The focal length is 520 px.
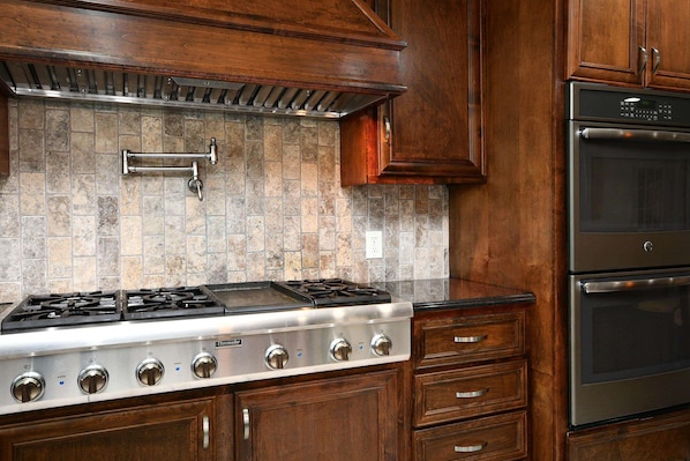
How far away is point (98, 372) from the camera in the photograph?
1384mm

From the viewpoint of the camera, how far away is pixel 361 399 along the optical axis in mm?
1719

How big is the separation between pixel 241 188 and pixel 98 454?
1102 millimetres

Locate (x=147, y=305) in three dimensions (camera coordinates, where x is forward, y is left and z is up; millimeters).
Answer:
(1636, 616, -234)

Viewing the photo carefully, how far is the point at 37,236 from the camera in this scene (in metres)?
1.90

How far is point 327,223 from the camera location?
2.31 meters

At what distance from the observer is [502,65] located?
2157mm

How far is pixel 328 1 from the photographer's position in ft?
5.79

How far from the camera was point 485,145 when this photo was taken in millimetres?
2253

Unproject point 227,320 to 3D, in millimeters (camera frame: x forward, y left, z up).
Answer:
(1525, 341, -262)

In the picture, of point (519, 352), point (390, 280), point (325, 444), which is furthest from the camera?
point (390, 280)

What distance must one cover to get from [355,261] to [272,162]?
577 millimetres

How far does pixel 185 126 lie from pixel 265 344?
3.24 feet

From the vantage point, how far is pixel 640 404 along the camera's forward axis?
203 centimetres

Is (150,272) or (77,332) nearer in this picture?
(77,332)

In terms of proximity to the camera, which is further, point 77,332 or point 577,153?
point 577,153

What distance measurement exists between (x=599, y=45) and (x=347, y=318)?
54.6 inches

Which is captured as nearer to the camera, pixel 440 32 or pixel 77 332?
pixel 77 332

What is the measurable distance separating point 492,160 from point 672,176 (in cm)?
71

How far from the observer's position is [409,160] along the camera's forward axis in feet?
6.90

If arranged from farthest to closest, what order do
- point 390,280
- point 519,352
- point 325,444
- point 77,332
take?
point 390,280 > point 519,352 > point 325,444 > point 77,332

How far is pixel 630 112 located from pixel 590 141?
0.23 metres

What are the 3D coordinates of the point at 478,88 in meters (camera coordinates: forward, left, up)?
(2.25, -0.57, 0.61)
